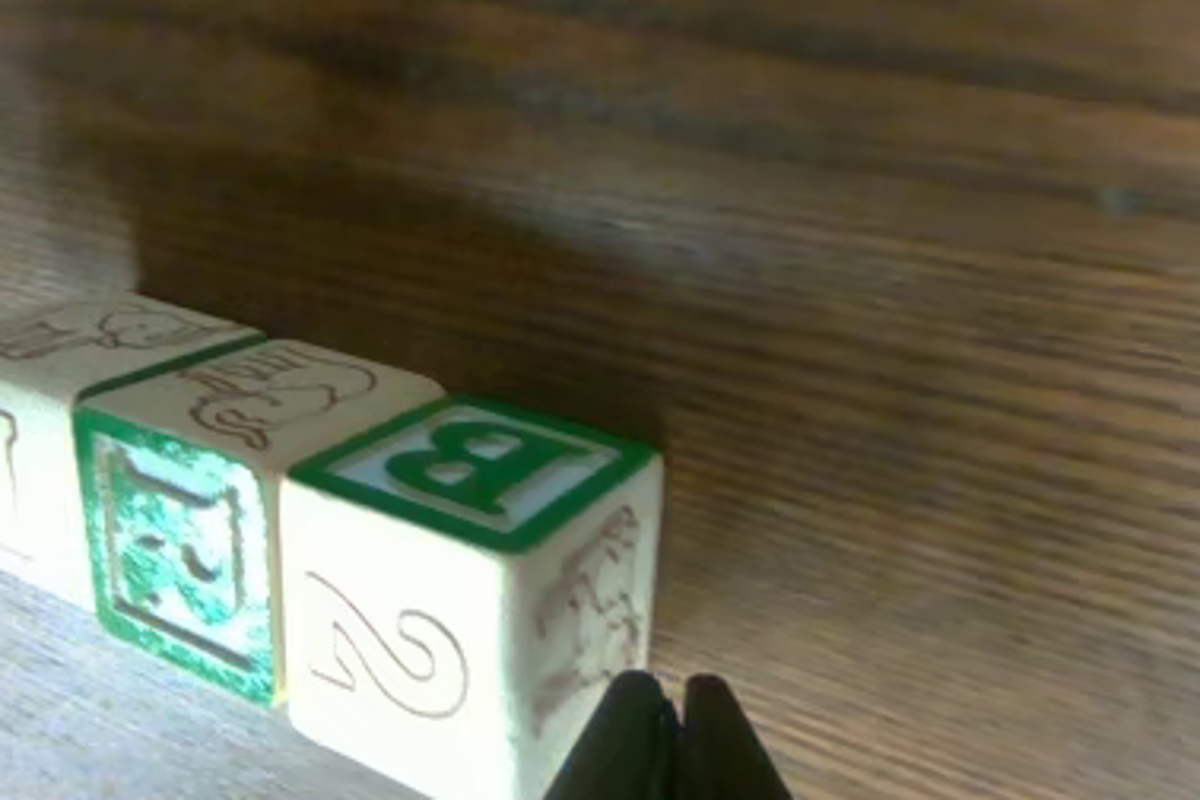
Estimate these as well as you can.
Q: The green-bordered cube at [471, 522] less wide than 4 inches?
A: Yes.
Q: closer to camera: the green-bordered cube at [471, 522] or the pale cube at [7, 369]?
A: green-bordered cube
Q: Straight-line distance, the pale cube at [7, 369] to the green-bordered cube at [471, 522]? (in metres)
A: 0.065
